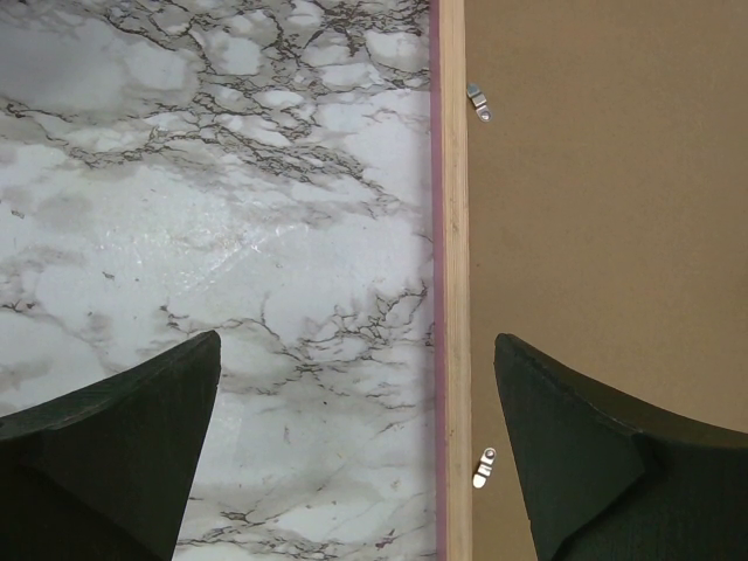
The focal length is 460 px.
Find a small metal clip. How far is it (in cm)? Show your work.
Position in the image: (482, 473)
Opposite edges: (476, 488), (492, 449)
Size in the image = sqrt((492 - 476)^2 + (488 - 449)^2) = 42 px
True size ≈ 2.5 cm
Depth = focal length * true size / size in the image = 460 * 2.5 / 42 = 27.4 cm
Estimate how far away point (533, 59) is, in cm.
28.0
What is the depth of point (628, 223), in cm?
29.2
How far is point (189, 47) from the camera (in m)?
0.25
